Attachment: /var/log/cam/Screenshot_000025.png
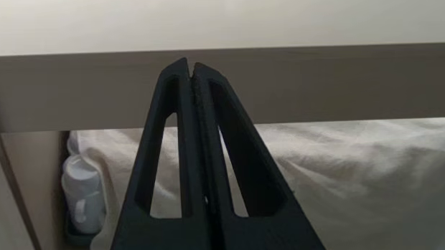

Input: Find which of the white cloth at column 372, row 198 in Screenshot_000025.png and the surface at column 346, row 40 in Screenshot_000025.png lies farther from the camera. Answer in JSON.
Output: {"result": "white cloth at column 372, row 198 in Screenshot_000025.png"}
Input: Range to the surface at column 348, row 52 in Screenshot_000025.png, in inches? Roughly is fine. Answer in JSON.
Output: {"result_in": 17}
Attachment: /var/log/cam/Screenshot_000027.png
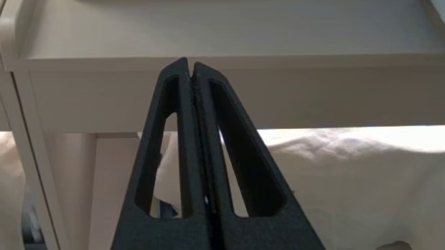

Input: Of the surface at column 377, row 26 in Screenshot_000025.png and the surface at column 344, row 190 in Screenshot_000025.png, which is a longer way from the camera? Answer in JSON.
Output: {"result": "surface at column 344, row 190 in Screenshot_000025.png"}
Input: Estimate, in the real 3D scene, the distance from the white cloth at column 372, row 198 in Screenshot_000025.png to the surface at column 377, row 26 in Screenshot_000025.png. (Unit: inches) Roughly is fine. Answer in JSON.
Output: {"result_in": 16}
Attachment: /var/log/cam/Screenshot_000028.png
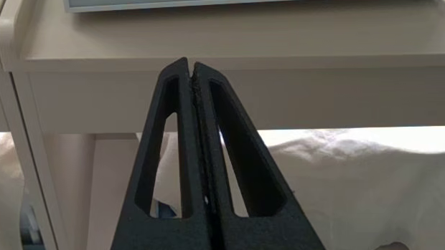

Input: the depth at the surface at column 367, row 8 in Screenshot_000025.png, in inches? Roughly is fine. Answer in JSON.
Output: {"result_in": 19}
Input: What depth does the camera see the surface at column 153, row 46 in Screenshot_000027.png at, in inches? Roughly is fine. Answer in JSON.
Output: {"result_in": 16}
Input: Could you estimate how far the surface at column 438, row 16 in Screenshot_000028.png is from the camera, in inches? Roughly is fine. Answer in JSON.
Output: {"result_in": 19}
